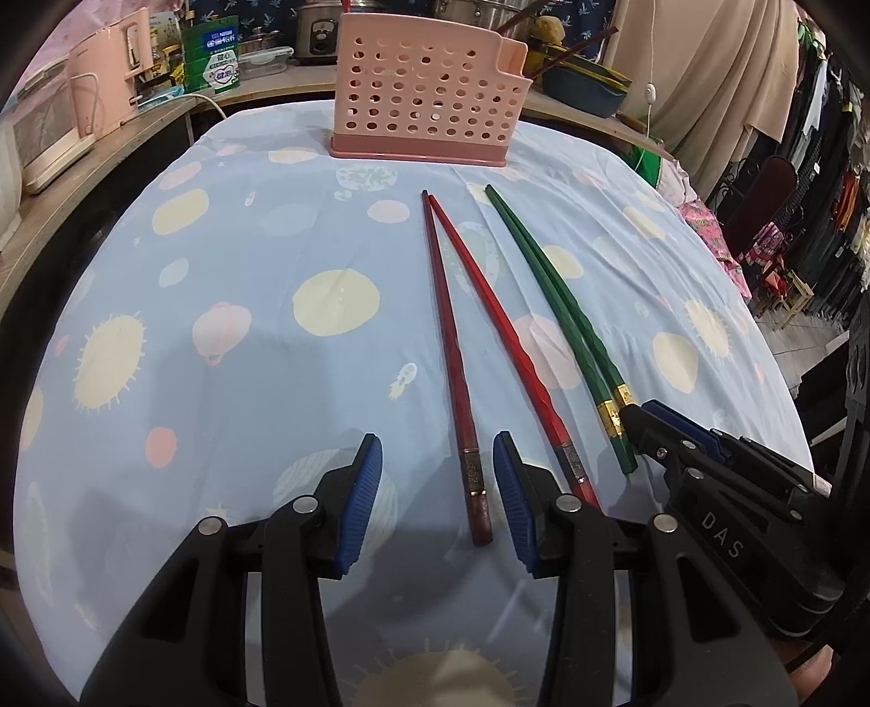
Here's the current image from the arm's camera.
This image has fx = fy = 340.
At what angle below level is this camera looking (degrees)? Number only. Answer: 55
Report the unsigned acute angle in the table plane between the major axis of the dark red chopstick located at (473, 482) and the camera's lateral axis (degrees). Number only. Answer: 81
